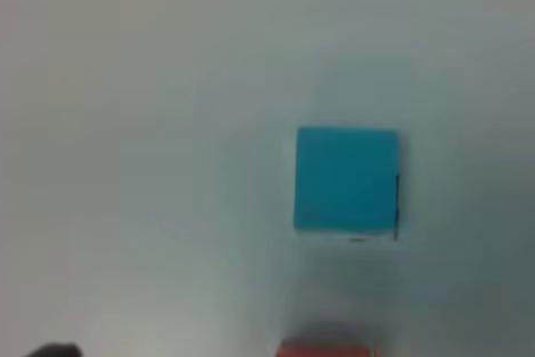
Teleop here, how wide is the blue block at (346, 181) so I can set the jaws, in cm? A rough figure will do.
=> 4 cm
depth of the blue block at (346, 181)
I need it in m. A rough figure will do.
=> 0.28 m
